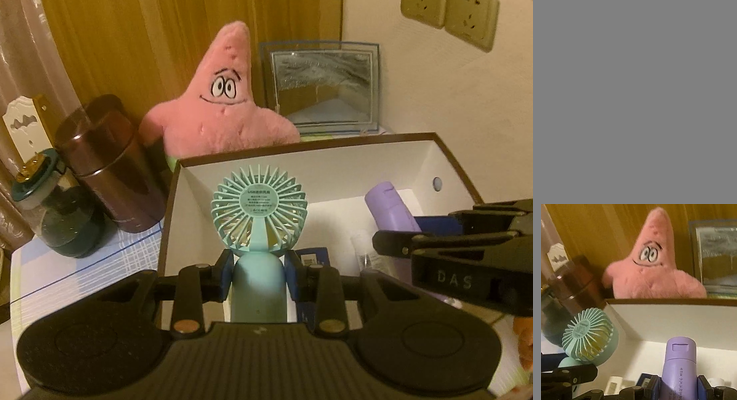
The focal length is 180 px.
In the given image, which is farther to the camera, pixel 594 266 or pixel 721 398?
pixel 594 266

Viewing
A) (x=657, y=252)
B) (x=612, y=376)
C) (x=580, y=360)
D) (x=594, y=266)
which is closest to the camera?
(x=580, y=360)

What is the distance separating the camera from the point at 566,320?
1.568 ft

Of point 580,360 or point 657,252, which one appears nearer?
point 580,360

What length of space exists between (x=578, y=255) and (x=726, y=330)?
0.384m

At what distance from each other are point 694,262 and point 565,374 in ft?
1.195

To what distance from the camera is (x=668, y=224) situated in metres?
0.343

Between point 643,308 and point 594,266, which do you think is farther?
point 594,266

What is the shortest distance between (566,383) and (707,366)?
0.239 m

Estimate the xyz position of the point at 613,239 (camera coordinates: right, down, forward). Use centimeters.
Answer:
(-6.4, -14.8, 42.2)

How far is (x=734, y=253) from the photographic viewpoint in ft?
1.145

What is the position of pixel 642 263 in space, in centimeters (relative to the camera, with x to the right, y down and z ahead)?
(0.6, -7.6, 36.2)

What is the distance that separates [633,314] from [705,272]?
0.645 feet

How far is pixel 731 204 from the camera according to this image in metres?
0.349

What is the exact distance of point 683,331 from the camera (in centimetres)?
30.7

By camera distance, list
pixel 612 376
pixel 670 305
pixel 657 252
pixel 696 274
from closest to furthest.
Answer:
pixel 670 305
pixel 612 376
pixel 657 252
pixel 696 274

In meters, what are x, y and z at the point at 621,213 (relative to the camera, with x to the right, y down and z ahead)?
(-0.047, -0.200, 0.387)

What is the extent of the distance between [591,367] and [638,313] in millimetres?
168

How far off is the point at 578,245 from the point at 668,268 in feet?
0.777

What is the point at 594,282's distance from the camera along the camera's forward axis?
41.4 centimetres

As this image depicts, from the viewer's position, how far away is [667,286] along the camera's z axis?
350 mm

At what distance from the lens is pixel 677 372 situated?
0.120m

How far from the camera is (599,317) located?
0.641ft
